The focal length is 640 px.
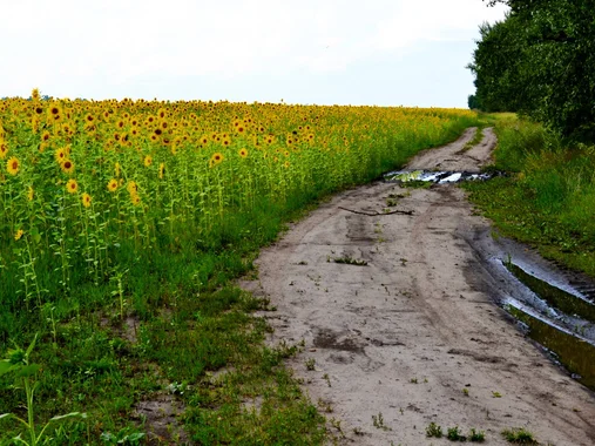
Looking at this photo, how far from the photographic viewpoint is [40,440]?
459 cm

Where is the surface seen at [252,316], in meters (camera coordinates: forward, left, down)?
(7.37, 0.52, 1.08)

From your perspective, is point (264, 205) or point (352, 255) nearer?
point (352, 255)

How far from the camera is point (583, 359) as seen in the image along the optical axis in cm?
647

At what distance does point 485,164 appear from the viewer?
21763 mm

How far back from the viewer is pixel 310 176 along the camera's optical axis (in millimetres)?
15919

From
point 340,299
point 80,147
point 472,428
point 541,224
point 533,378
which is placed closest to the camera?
point 472,428

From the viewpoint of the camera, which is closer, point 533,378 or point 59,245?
point 533,378

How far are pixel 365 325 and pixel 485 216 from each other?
23.9 feet

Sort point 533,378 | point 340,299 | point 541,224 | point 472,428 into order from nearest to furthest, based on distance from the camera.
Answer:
point 472,428
point 533,378
point 340,299
point 541,224

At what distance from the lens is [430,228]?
12.3 m

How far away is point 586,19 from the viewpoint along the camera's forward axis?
1340cm

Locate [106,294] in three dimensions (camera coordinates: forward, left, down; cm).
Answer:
(761, 228, 85)

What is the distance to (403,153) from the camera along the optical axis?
23758 mm

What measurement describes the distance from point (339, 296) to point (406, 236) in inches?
152

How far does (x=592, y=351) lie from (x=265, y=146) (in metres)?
10.0

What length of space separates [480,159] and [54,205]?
58.1ft

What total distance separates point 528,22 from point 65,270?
14419 mm

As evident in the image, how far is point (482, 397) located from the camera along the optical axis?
5.47 m

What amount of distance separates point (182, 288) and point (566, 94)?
11.3m

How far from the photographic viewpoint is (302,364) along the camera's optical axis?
240 inches

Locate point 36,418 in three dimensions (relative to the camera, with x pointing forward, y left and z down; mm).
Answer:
(5088, 2075, 1557)

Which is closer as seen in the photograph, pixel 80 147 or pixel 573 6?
pixel 80 147
